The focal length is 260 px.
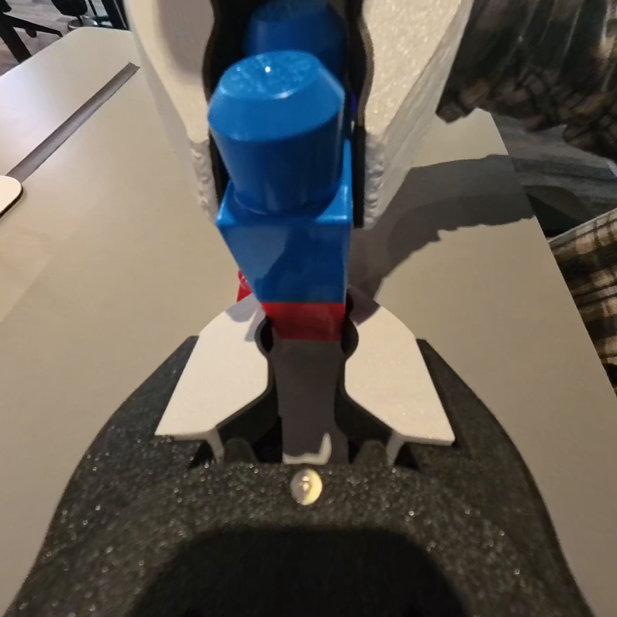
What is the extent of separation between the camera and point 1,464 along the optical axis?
16.2 centimetres

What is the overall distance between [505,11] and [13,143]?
50.8 centimetres

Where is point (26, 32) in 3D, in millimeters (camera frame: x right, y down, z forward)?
(-2359, -2308, 2168)

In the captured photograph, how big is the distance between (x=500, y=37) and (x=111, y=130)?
0.426 meters

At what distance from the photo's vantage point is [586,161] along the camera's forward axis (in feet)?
5.652

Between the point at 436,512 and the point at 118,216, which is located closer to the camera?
the point at 436,512

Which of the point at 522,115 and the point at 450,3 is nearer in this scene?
the point at 450,3

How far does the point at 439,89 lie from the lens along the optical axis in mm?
61

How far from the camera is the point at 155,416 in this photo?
0.213 ft

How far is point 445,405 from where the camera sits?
7.0 cm

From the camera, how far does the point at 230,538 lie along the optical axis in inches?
1.69

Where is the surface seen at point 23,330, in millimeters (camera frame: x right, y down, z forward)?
(-225, 18, 205)

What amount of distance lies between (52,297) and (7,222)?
116 mm

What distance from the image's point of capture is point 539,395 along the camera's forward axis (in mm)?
199

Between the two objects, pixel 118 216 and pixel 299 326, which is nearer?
pixel 299 326

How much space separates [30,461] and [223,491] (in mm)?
207

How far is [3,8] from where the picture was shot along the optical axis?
179.7 centimetres

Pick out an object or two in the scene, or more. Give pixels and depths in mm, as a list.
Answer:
- grey table (100, 267): 237 mm
- blue two-stud block (293, 254): 67 mm
- red block (303, 322): 104 mm
